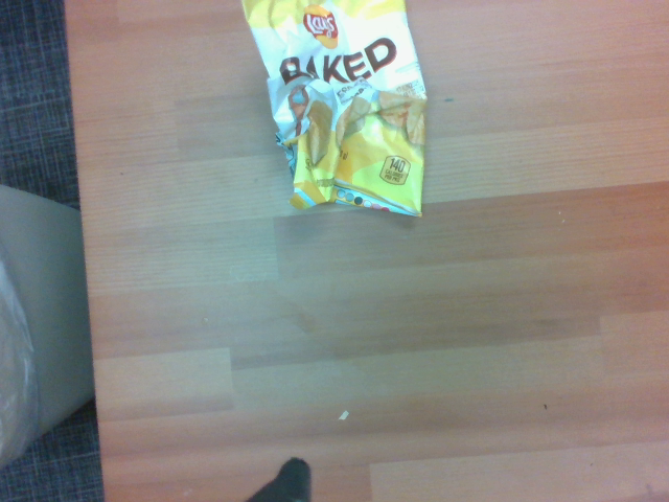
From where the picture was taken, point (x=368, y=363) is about seventeen inches away.
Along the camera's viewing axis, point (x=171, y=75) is seventeen inches out.
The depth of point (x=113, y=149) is seventeen inches.
